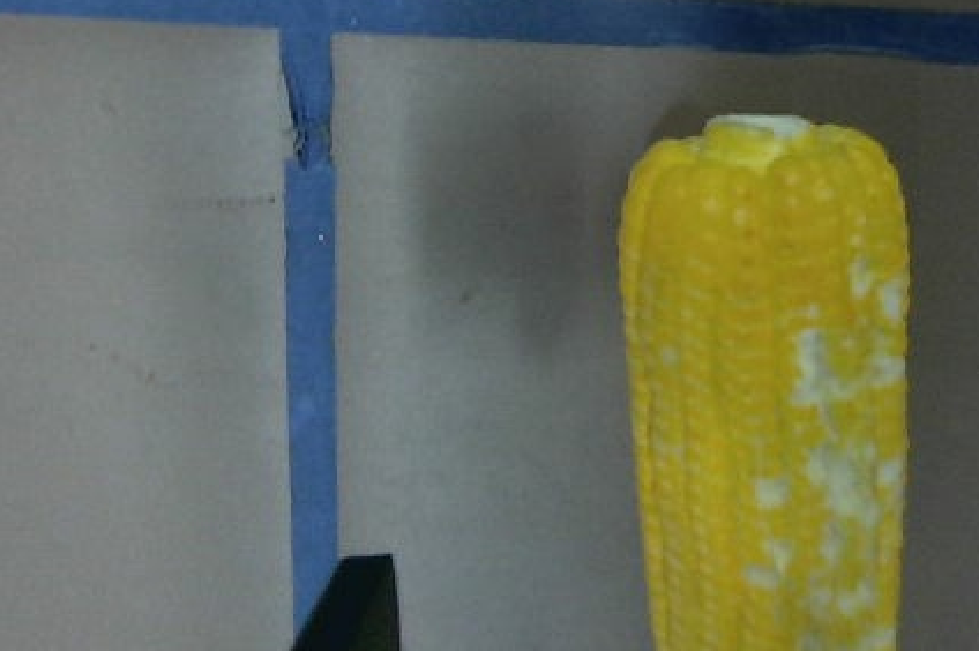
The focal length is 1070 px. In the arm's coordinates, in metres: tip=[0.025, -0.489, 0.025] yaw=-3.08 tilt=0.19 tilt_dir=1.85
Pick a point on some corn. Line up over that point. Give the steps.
Corn: pixel (760, 225)
Where the gripper would land: (704, 522)
Offset right in the image: about 0.007 m
Offset up in the image: about 0.051 m
Image right, in the arm's axes = (cos(yaw), sin(yaw)) = (cos(-3.08), sin(-3.08)) = (-0.998, -0.062)
Image up, in the arm's axes = (-sin(yaw), cos(yaw)) = (0.062, -0.998)
Move = offset right * image right + offset up * image up = 0.007 * (-0.998, -0.062) + 0.051 * (0.062, -0.998) = (-0.004, -0.051) m
New position = tip + move = (0.025, -0.489) + (-0.004, -0.051) = (0.021, -0.540) m
Distance to move = sqrt((-0.004)^2 + (-0.051)^2) = 0.051 m
Lined up before moving (within 0.02 m)? 0.051 >= 0.02, so no
